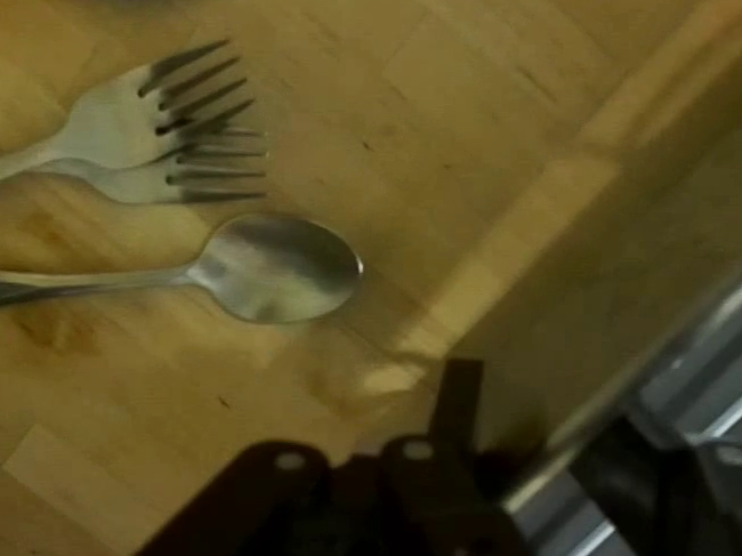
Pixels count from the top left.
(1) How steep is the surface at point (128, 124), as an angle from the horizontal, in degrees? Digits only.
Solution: 3
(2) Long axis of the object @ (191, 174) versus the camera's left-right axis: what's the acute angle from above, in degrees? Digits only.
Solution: 2
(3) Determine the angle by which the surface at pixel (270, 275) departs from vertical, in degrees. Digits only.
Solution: 78
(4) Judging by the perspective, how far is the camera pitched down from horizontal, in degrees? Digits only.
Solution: 78
